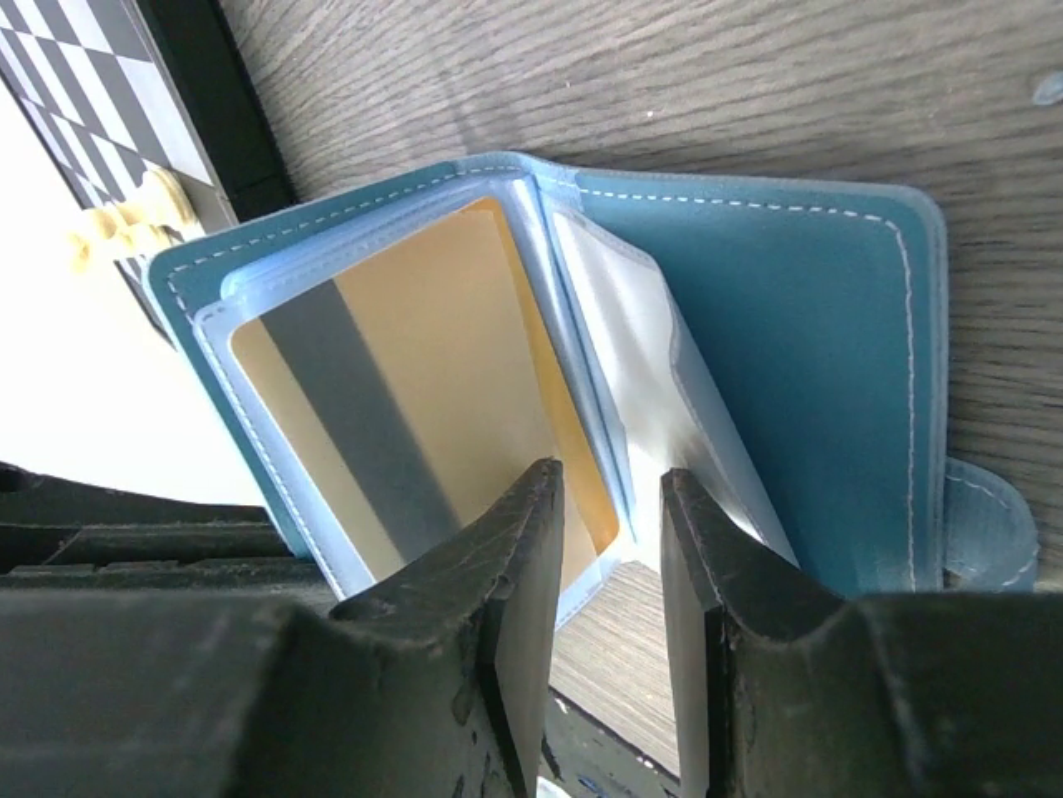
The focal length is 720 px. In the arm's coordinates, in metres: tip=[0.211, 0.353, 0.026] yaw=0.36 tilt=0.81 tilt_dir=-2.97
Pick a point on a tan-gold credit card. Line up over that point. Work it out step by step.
Tan-gold credit card: at (402, 373)
Spot straight below the gripper: (636, 464)
Gap right in the image ~ -0.026 m
Gap up in the image ~ 0.030 m
Image right, in the arm's axes = (cos(yaw), sin(yaw)) = (cos(0.36), sin(0.36)) = (0.936, 0.352)
Image up, in the arm's axes = (-sin(yaw), cos(yaw)) = (-0.352, 0.936)
Move = gap right * image right + gap up * image up = -0.026 * (0.936, 0.352) + 0.030 * (-0.352, 0.936) = (-0.035, 0.019) m
New position = tip + move = (0.211, 0.353) + (-0.035, 0.019) = (0.176, 0.372) m
Length of the move = sqrt((-0.035)**2 + 0.019**2) = 0.040 m
Lined up before moving (within 0.02 m)? 0.040 >= 0.02, so no
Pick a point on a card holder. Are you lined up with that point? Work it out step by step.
Card holder: at (731, 298)
Spot straight below the gripper: (636, 464)
Gap right in the image ~ 0.018 m
Gap up in the image ~ 0.050 m
Image right, in the arm's axes = (cos(yaw), sin(yaw)) = (cos(0.36), sin(0.36)) = (0.936, 0.352)
Image up, in the arm's axes = (-sin(yaw), cos(yaw)) = (-0.352, 0.936)
Move = gap right * image right + gap up * image up = 0.018 * (0.936, 0.352) + 0.050 * (-0.352, 0.936) = (-0.001, 0.053) m
New position = tip + move = (0.211, 0.353) + (-0.001, 0.053) = (0.210, 0.406) m
Length of the move = sqrt((-0.001)**2 + 0.053**2) = 0.053 m
Lined up (within 0.02 m)? 0.053 >= 0.02, so no
